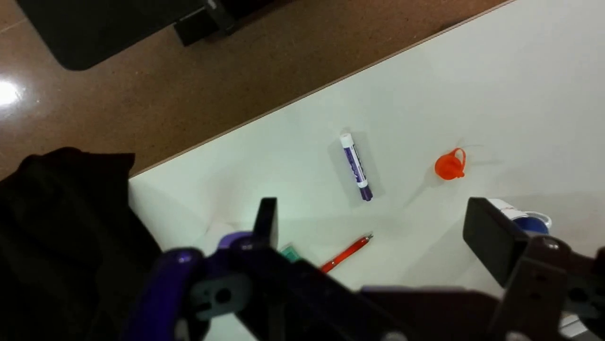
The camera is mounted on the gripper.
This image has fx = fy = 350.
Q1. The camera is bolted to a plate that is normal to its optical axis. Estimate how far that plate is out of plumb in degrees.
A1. 72 degrees

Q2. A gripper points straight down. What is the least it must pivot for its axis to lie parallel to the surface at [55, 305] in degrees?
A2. 81 degrees

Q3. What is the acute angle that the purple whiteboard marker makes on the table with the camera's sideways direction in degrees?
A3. 68 degrees

